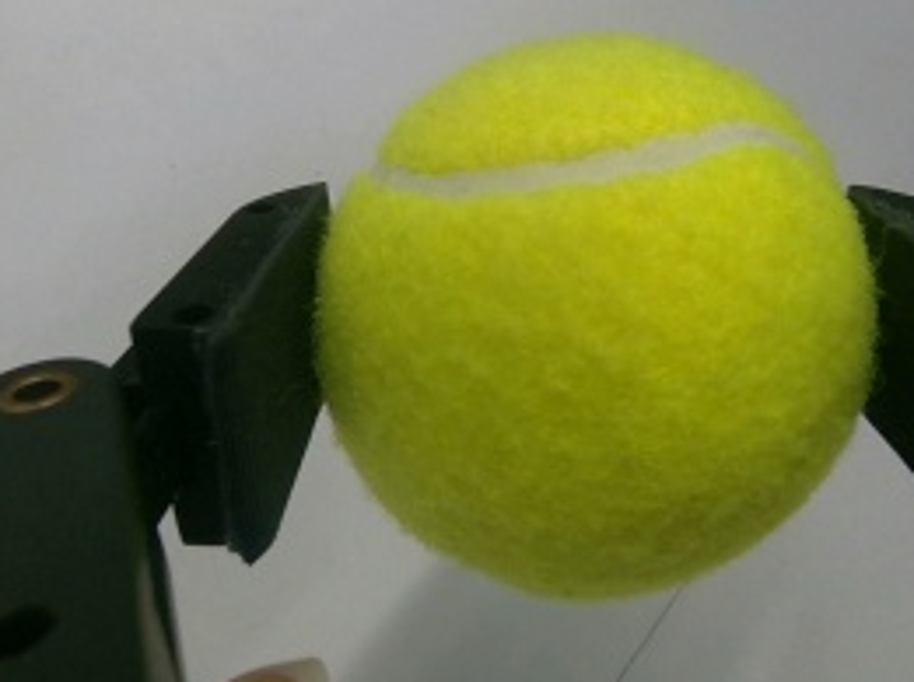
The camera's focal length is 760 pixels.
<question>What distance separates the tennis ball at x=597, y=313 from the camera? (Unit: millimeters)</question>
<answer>75 mm.</answer>
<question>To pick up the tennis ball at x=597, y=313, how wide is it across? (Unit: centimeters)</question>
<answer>6.6 cm.</answer>
